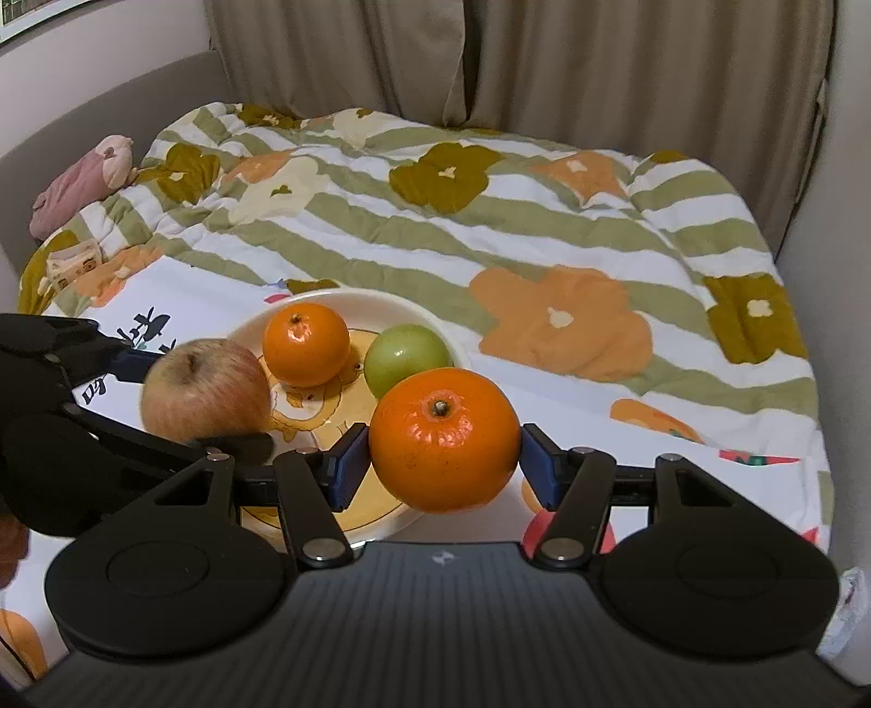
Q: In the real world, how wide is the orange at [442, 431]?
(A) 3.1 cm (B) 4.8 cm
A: B
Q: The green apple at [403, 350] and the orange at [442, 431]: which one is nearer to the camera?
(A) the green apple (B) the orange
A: B
